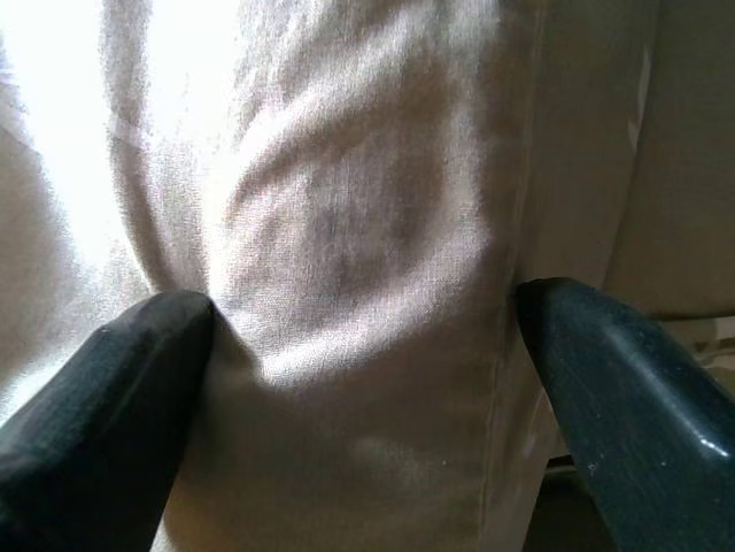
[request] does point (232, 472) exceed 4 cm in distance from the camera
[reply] yes
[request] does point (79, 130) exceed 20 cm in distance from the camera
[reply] no
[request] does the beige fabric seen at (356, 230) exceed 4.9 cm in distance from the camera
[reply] yes
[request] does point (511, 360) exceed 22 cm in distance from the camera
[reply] no
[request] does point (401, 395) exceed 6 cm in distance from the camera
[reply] yes
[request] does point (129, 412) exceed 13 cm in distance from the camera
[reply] no
